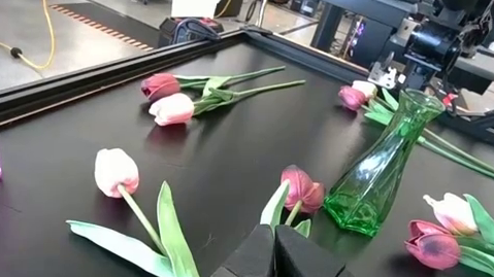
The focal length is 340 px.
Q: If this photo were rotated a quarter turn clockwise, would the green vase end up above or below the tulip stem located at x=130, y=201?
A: below
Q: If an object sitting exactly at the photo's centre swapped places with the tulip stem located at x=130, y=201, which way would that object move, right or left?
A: left
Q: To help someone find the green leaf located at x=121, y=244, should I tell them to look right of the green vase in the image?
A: no
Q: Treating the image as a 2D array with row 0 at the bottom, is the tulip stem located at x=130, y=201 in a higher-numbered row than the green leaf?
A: yes
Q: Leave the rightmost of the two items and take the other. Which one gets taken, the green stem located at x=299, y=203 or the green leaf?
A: the green leaf
